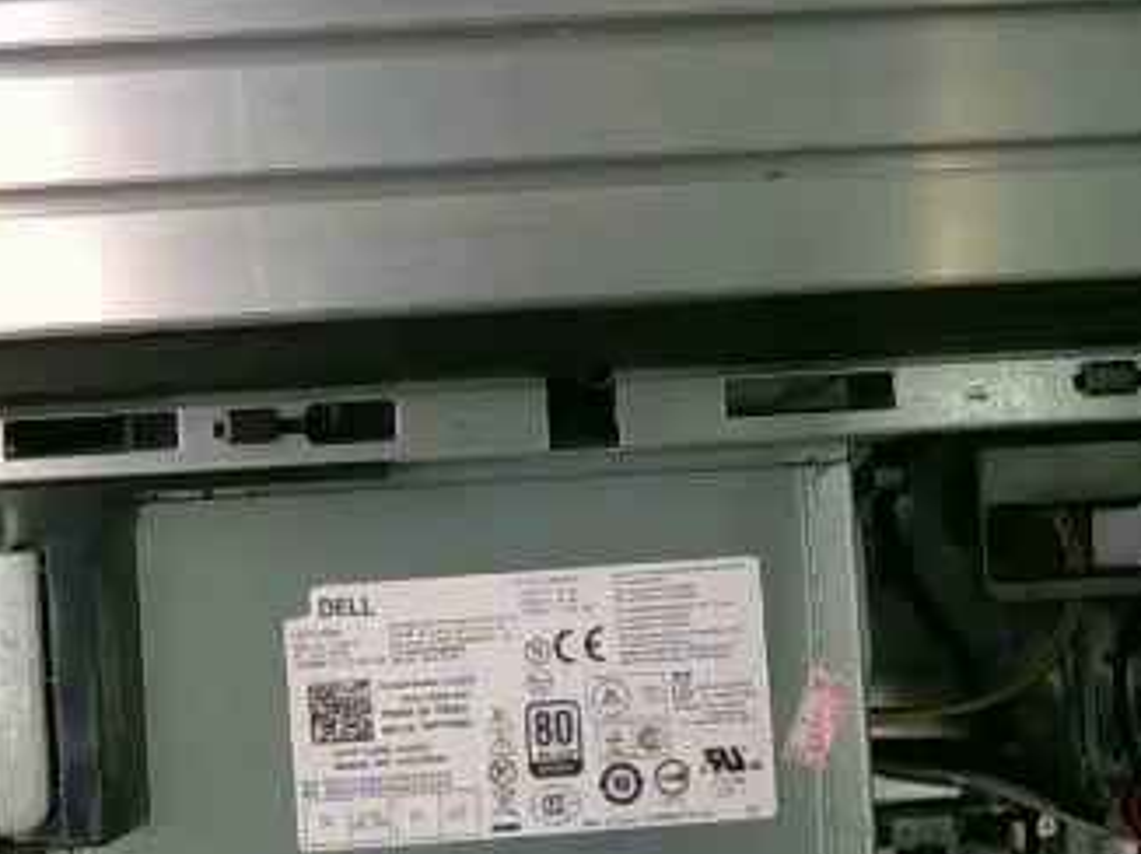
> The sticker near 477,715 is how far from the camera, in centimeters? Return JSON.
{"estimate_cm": 22.3}
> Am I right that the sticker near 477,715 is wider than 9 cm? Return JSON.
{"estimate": false}
